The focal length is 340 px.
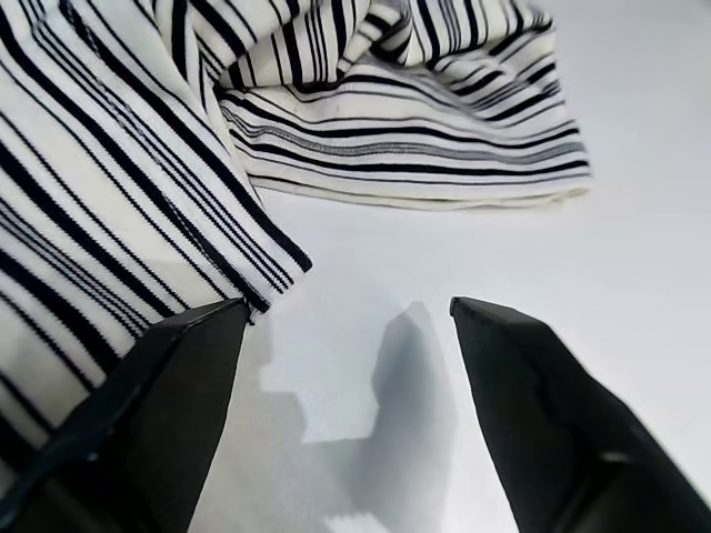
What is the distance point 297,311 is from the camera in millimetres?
113

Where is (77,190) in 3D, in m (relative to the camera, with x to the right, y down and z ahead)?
(-0.079, -0.028, 0.096)

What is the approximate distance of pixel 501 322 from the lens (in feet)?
0.242

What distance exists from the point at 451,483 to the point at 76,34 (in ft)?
0.602

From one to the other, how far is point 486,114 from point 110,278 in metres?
0.177

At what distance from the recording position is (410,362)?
0.381ft

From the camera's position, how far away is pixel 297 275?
117 mm

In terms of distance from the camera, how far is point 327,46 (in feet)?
0.457

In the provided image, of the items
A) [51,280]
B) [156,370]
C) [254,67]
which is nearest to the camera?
[156,370]

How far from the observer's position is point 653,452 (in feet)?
0.166

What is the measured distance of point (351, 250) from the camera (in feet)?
0.420

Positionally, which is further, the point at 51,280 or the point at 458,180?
the point at 458,180

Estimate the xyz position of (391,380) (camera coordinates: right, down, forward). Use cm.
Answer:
(1.3, 3.1, 11.3)

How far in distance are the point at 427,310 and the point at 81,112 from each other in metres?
0.130

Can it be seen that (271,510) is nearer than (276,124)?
Yes

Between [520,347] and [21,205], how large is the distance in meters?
0.130

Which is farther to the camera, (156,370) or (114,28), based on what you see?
(114,28)

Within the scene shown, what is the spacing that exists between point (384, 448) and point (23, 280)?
4.26 inches

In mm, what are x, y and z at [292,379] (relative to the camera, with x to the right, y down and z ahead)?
(-19, 29, 106)

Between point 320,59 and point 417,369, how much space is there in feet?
0.429

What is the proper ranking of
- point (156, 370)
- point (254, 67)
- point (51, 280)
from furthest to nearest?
point (254, 67) > point (51, 280) > point (156, 370)

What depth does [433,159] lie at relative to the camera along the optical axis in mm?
151

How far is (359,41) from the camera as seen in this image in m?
0.152
